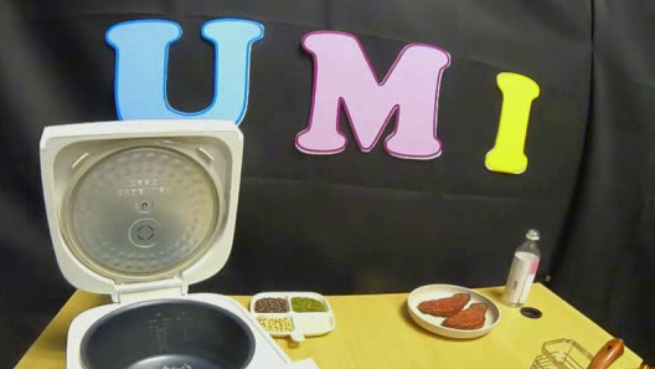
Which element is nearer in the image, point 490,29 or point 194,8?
point 194,8

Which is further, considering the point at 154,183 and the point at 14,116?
the point at 14,116

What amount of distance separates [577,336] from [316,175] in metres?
0.709

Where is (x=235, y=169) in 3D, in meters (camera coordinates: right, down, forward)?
(-0.109, -0.021, 0.461)

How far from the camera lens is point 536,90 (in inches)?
36.89

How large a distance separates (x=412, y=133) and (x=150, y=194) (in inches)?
23.69

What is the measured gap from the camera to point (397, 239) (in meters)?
0.900

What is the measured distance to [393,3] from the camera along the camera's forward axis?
79.3 cm

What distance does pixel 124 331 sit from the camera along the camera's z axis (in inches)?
16.36

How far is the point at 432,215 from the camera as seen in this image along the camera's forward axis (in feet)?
2.988

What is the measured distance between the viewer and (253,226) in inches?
31.72

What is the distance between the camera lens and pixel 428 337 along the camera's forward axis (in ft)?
2.230

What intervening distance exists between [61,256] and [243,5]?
24.52 inches

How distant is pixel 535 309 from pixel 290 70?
81.9 cm

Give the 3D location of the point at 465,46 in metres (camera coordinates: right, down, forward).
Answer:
(0.337, -0.372, 0.857)

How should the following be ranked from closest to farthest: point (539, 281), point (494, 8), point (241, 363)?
point (241, 363) < point (494, 8) < point (539, 281)

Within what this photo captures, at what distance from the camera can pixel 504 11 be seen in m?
0.871

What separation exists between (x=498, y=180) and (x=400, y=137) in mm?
307

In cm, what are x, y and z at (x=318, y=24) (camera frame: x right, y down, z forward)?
(-0.8, -37.5, 76.1)

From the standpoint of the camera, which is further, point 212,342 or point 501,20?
point 501,20

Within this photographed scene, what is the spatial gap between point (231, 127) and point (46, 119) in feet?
1.614

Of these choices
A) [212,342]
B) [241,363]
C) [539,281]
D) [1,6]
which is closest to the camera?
[241,363]

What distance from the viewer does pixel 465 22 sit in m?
0.846
